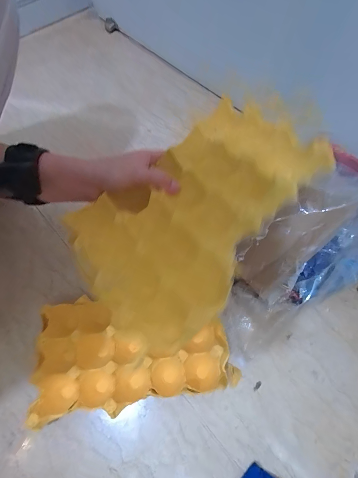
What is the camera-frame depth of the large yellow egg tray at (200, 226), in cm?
27.7
